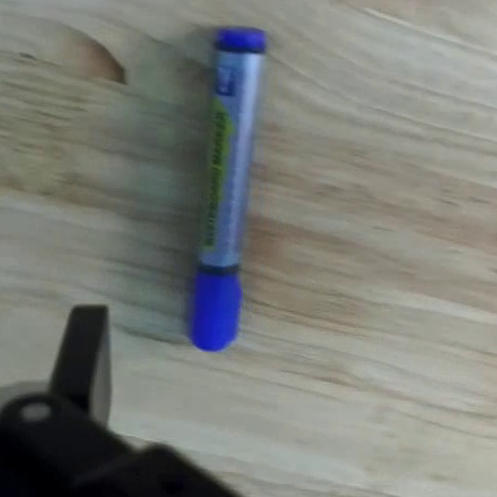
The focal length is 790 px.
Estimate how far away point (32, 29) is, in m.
0.289
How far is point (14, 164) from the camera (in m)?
0.308
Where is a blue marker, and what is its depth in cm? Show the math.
Position in the image: (214, 308)
Edges: (210, 349), (243, 28)
Size in the image = √((243 − 210)² + (349 − 28)²) = 323 px
True size ≈ 12.8 cm
Depth = focal length × true size ÷ size in the image = 790 × 12.8 ÷ 323 = 31.3 cm
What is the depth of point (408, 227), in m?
0.320
